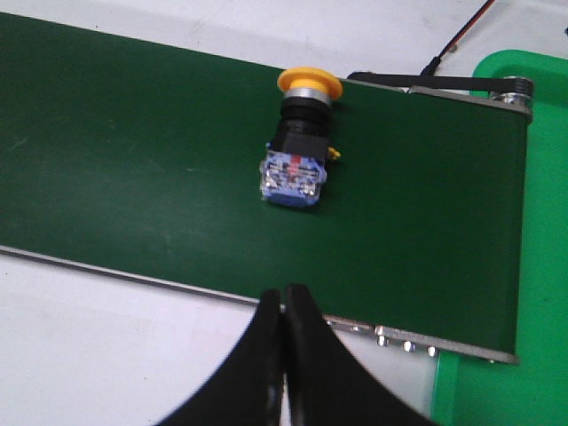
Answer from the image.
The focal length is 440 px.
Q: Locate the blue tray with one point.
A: no blue tray in view
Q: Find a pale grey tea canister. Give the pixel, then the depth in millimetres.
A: pale grey tea canister not found
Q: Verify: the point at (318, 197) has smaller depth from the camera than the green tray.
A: yes
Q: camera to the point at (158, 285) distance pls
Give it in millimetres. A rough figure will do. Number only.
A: 312
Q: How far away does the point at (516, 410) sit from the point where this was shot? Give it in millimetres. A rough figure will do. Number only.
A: 292
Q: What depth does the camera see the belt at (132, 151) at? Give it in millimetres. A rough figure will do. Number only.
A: 266
